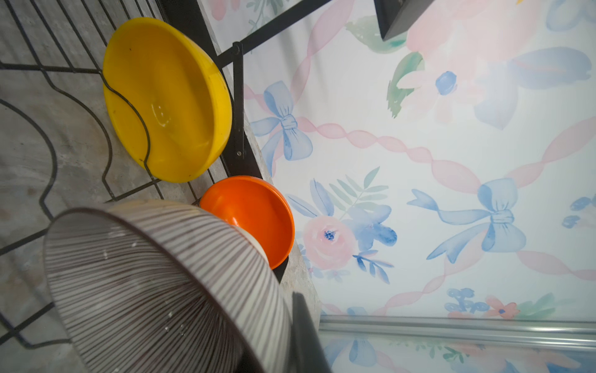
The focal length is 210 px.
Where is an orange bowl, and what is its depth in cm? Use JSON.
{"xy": [243, 200], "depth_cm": 23.4}
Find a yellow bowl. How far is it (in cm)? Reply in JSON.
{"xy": [158, 67], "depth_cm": 15.9}
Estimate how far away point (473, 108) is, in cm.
31.8
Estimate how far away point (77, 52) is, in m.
0.173
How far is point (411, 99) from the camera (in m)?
0.335
